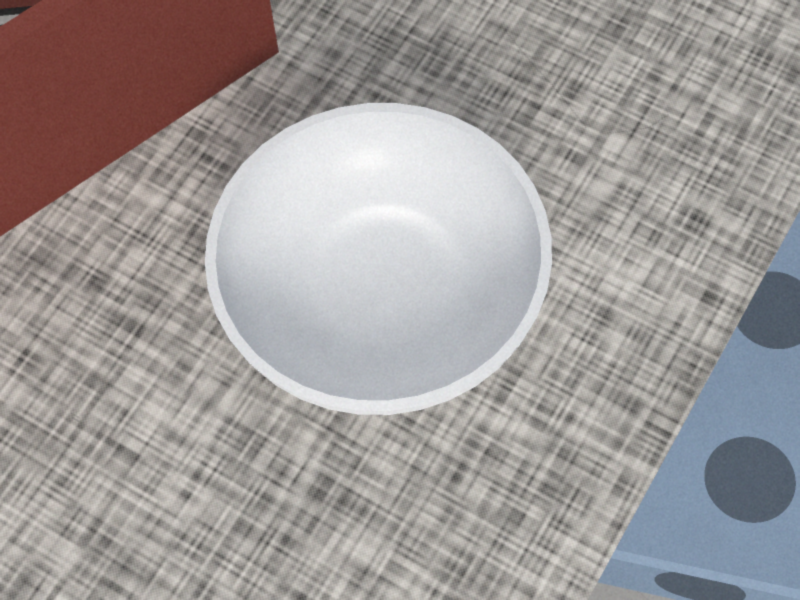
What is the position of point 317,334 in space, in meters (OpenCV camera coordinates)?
(-0.024, 0.010, 0.444)

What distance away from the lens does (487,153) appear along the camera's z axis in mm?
445

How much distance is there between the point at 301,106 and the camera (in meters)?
0.482

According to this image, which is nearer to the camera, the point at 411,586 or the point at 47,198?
the point at 411,586

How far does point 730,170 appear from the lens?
468 millimetres

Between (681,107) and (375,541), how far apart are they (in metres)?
0.167

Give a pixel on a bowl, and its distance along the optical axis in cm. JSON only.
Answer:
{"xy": [378, 258], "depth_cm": 45.4}

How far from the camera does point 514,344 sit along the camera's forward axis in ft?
1.363

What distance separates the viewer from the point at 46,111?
0.435 meters

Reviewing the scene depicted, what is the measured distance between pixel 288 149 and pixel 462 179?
2.04 inches

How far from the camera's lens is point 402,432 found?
43.4 cm

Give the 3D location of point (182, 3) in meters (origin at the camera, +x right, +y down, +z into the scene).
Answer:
(-0.062, -0.085, 0.440)

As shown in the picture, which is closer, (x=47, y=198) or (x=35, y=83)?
(x=35, y=83)

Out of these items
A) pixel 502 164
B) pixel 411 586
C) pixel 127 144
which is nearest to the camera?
pixel 411 586

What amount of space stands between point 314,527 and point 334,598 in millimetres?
21

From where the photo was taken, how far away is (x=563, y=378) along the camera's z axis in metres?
0.440

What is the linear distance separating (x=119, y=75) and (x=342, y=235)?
79mm

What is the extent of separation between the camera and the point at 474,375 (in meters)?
0.412
